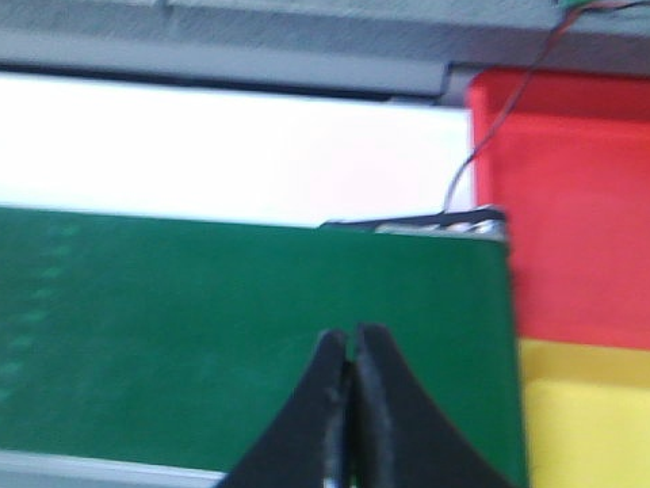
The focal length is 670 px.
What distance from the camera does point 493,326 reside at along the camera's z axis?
1.183 ft

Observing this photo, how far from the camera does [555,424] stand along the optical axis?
1.312ft

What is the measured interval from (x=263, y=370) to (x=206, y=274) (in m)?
0.068

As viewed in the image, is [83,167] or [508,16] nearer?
[508,16]

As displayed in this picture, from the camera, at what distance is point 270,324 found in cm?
36.4

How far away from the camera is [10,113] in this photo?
1.868 ft

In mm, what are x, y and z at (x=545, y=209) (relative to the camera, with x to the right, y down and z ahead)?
(166, -26, 498)

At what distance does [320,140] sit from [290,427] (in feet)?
1.571

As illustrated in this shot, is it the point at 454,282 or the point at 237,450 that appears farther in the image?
the point at 454,282

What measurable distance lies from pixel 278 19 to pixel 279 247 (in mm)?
208

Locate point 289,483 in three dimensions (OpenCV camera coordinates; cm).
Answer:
(-0.4, 2.5, 7.1)

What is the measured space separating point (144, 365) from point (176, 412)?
32 mm

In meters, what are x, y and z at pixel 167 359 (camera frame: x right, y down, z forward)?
(-0.081, 0.059, 0.353)

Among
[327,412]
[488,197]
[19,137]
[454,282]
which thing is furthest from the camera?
[19,137]

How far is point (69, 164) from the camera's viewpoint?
0.534 m

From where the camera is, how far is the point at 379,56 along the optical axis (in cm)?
54.2

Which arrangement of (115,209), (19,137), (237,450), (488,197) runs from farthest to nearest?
(19,137) → (115,209) → (488,197) → (237,450)

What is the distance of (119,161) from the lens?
535 mm

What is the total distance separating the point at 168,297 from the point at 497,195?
0.263 m

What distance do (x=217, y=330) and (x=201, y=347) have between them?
0.013m

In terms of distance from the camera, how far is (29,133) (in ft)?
1.820

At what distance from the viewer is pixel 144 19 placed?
0.518m

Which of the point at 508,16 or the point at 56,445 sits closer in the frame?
the point at 56,445
